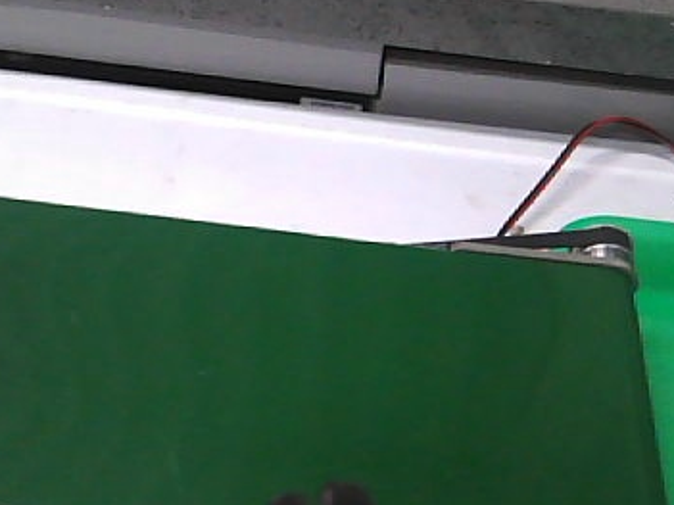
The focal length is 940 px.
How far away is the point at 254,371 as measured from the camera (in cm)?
35.1

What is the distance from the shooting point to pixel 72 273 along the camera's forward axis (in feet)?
1.237

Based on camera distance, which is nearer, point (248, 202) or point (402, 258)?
point (402, 258)

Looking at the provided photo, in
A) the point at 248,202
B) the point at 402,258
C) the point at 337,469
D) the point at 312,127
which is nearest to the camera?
the point at 337,469

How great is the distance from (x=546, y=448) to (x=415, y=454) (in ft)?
0.155

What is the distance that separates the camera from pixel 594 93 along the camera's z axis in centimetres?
56.4

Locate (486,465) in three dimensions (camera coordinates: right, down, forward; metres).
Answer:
(0.053, 0.075, 0.330)

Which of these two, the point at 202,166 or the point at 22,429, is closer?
the point at 22,429

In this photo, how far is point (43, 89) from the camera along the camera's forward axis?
571 millimetres

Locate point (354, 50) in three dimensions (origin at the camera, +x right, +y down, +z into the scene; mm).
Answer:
(10, -117, 561)

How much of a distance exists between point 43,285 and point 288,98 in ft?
0.844

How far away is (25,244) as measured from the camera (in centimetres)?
38.6

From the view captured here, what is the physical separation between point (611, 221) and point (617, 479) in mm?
182

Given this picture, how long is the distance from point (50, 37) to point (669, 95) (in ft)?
1.196

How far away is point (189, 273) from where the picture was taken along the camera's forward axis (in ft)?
1.254

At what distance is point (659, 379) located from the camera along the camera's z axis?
0.446 metres

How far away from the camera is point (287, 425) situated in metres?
0.335

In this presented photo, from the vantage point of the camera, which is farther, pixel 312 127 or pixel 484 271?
pixel 312 127

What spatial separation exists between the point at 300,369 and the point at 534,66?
0.286m

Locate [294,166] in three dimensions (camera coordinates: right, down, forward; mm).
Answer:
(-24, -49, 540)

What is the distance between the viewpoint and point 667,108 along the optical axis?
0.565m

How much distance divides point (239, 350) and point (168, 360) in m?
0.027

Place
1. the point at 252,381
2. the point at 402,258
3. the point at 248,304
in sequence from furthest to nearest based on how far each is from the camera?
the point at 402,258 → the point at 248,304 → the point at 252,381
